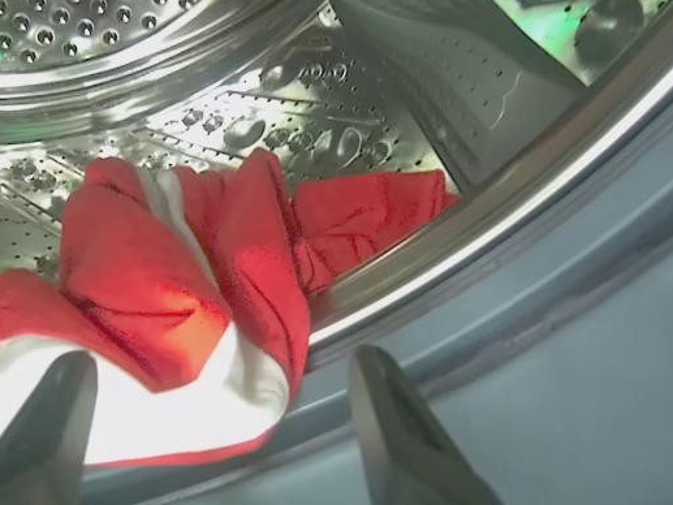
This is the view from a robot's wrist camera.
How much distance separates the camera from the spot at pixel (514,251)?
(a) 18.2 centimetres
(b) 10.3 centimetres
(a) 18.2 centimetres
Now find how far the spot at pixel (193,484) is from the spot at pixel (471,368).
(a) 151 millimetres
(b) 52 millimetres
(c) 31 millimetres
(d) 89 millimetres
(d) 89 millimetres
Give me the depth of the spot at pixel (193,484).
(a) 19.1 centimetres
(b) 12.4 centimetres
(a) 19.1 centimetres
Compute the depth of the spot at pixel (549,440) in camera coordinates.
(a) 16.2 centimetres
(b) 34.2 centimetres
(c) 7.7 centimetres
(a) 16.2 centimetres
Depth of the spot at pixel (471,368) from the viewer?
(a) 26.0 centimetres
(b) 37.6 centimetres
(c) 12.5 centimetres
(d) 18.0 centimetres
(d) 18.0 centimetres
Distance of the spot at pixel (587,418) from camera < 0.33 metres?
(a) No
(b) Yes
(b) Yes
